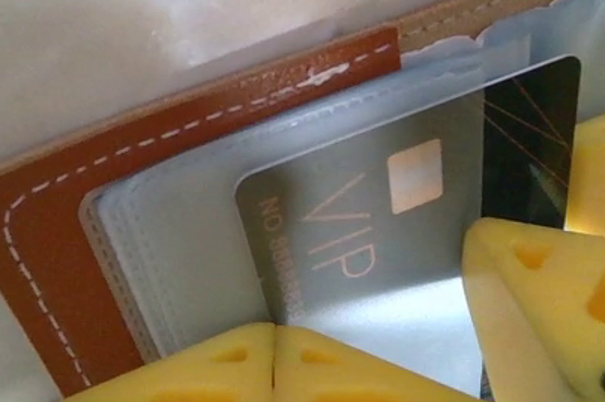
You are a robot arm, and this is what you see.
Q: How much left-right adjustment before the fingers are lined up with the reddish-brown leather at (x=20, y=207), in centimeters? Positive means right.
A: -2.9
